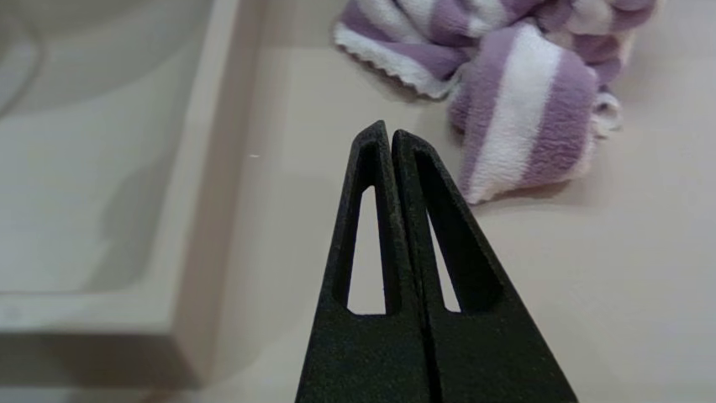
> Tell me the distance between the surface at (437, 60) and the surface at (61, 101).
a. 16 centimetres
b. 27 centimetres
b.
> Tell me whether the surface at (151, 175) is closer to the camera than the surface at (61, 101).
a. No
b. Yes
b.
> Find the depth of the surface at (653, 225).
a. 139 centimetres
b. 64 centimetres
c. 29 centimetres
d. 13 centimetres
c.
